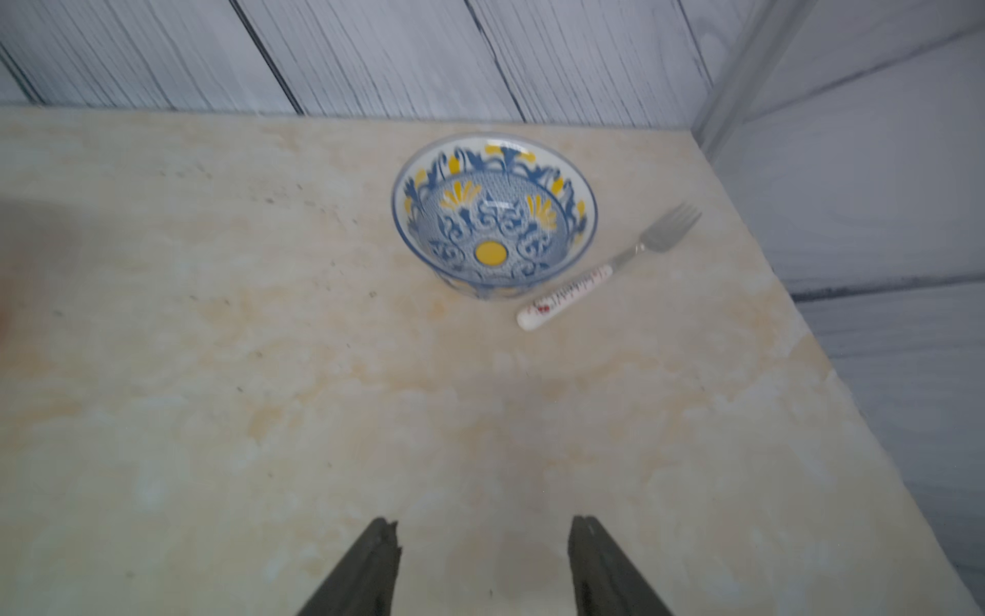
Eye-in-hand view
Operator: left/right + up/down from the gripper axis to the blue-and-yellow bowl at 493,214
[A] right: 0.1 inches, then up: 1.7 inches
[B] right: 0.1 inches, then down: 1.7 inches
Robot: A
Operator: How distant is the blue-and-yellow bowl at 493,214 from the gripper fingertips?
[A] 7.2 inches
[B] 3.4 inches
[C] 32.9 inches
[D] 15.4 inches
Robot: A
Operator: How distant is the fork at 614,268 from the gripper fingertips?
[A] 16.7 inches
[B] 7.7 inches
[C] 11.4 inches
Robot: B
